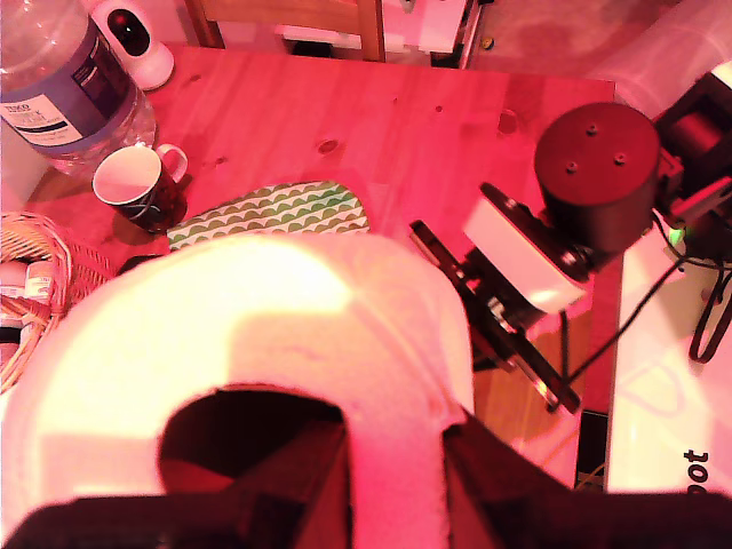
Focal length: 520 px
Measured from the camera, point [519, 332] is 330 millimetres away.
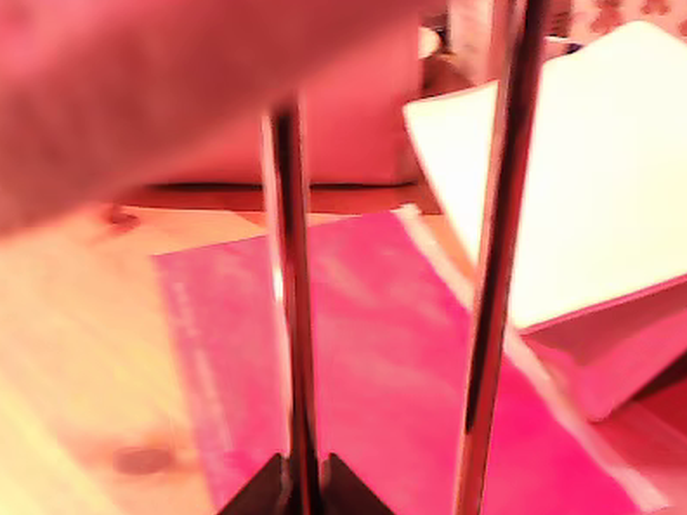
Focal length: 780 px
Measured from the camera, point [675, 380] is 370 millimetres away.
